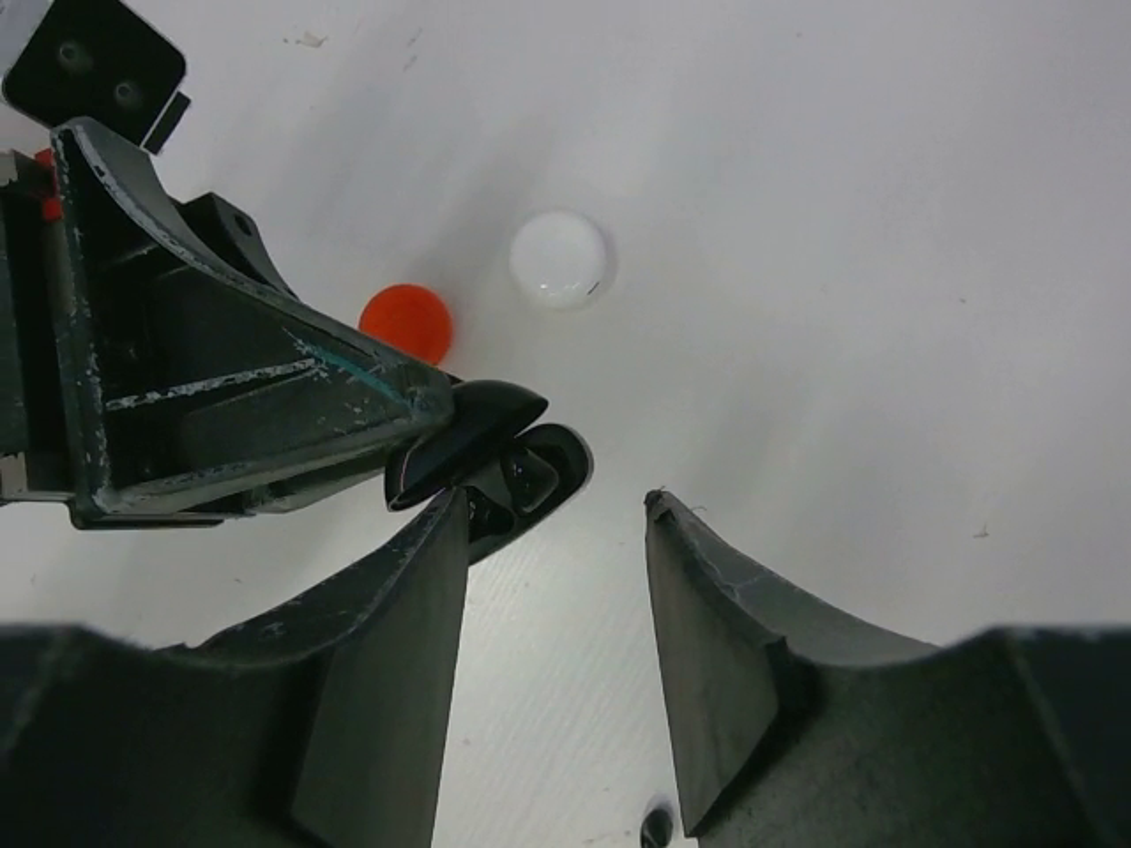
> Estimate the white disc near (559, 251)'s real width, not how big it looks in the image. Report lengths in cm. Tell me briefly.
About 4.9 centimetres, judging by the image.
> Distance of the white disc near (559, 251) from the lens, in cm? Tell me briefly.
About 34.0 centimetres from the camera.
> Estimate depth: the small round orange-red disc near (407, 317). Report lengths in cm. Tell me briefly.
Close to 35.0 centimetres.
